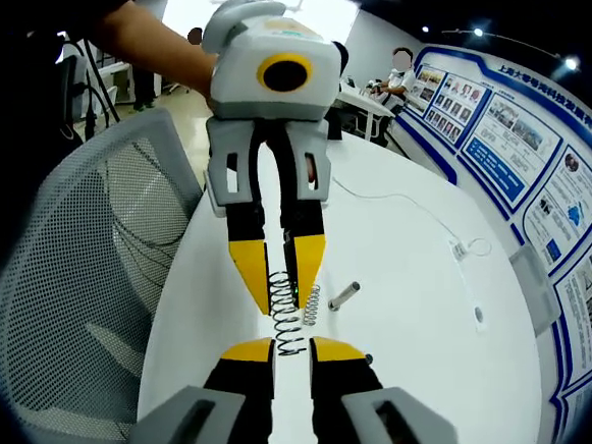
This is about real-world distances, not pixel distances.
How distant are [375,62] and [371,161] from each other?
4.324 metres

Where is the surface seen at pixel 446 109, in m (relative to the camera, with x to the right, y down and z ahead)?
(2.280, -1.772, 2.343)

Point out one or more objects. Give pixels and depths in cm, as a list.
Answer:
- pin (343,295): 23.3 cm

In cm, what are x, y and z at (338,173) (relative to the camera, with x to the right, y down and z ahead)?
(10.3, -11.8, 50.5)

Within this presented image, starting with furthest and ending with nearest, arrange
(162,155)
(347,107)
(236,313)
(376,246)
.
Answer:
(347,107), (376,246), (162,155), (236,313)

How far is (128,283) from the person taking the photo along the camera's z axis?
7.99 inches

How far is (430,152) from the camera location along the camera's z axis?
9.080 feet

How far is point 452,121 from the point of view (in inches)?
88.13

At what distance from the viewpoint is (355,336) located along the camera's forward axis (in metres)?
0.237

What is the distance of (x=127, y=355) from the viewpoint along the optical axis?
0.163 m

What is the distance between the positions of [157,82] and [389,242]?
12.928 feet

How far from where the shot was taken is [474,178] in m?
1.888

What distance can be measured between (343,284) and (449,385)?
0.864 feet

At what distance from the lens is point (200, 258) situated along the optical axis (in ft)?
0.829

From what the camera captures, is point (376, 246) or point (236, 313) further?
point (376, 246)

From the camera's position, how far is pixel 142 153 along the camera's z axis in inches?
8.64

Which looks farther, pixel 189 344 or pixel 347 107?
pixel 347 107

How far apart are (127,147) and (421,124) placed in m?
4.029
